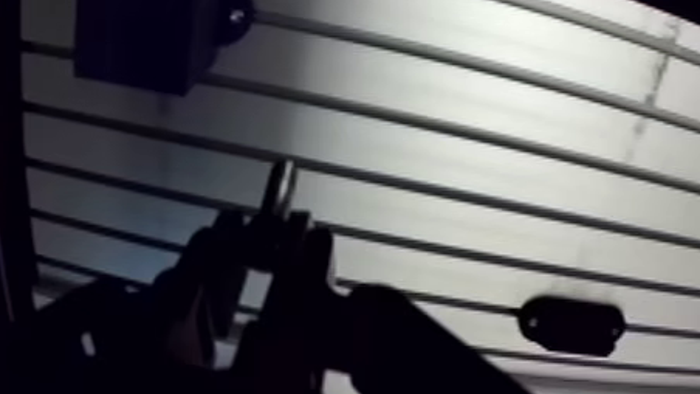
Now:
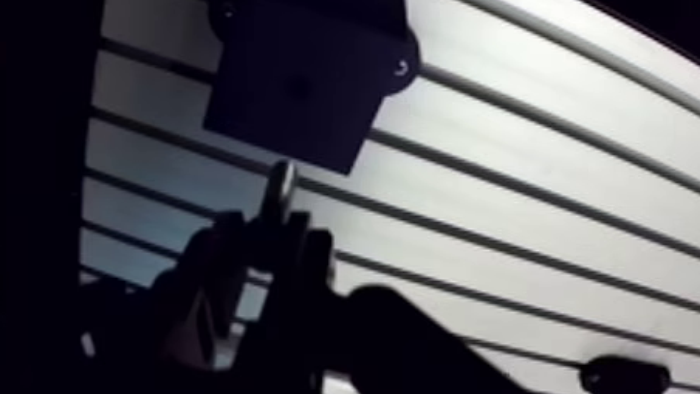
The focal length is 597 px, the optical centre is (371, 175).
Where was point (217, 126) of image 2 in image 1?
[86, 74]
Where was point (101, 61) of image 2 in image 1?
[24, 61]
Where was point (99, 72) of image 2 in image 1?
[24, 70]
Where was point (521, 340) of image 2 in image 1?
[450, 288]
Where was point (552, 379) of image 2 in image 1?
[492, 330]
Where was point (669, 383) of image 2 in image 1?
[624, 327]
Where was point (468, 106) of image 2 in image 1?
[312, 44]
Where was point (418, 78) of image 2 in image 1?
[264, 26]
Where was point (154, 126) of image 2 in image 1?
[71, 112]
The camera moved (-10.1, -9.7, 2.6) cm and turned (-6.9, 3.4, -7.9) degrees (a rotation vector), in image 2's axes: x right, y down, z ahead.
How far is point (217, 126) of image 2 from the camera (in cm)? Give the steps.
Same point in image 1: (86, 74)
Lens distortion: too large to triangulate
Estimated depth ~ 27.2 cm
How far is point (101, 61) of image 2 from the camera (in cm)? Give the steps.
Same point in image 1: (24, 61)
Lens distortion: too large to triangulate
Estimated depth ~ 32.8 cm
